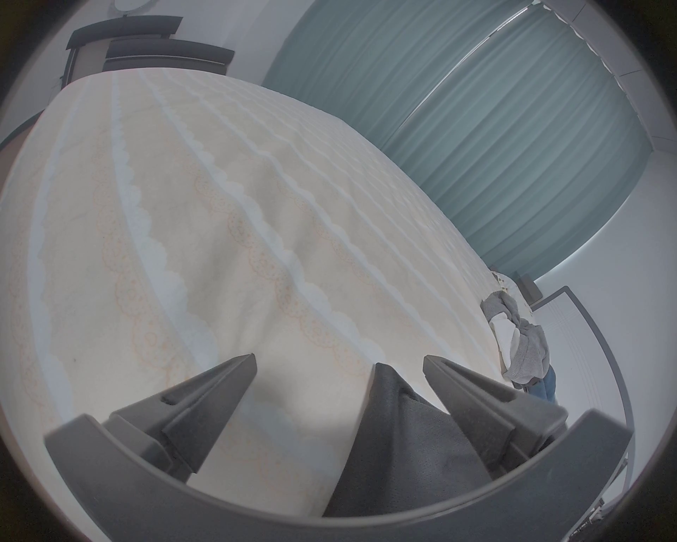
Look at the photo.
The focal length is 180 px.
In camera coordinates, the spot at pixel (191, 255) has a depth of 8.9 centimeters.
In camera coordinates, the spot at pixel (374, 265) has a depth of 19.0 centimeters.
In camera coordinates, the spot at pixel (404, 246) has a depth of 26.8 centimeters.
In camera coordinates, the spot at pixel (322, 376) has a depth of 9.6 centimeters.
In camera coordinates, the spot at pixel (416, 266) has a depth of 25.2 centimeters.
